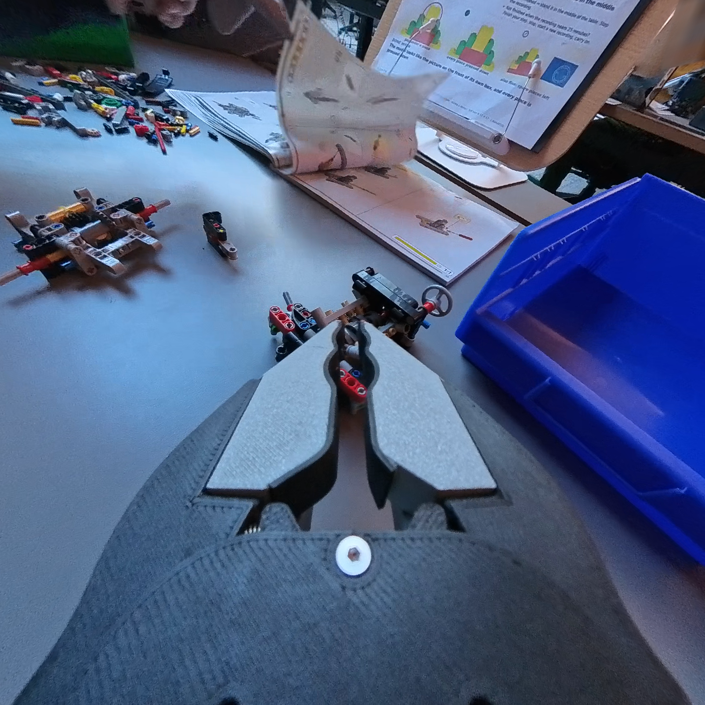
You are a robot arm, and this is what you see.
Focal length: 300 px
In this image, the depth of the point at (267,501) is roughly 0.063 m.
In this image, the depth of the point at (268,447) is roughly 0.073 m.
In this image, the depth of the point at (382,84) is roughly 0.320 m.
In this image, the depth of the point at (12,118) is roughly 0.317 m.
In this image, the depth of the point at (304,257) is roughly 0.279 m.
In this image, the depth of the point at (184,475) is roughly 0.066 m.
